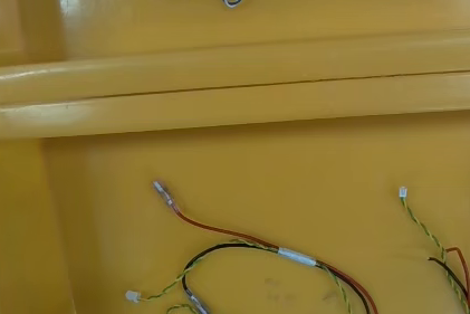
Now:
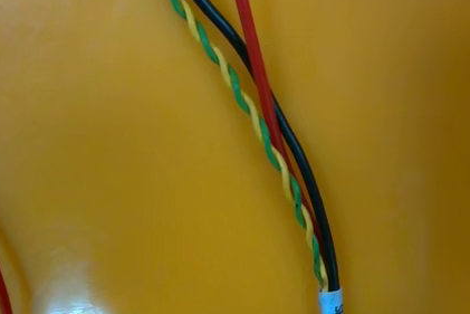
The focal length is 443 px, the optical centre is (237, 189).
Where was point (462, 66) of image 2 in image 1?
out of view
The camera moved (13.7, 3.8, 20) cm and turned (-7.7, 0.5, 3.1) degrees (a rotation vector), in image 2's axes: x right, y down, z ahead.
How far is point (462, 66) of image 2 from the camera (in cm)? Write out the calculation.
Match in image 1: out of view, so can't triangulate
Depth ~ 7.1 cm
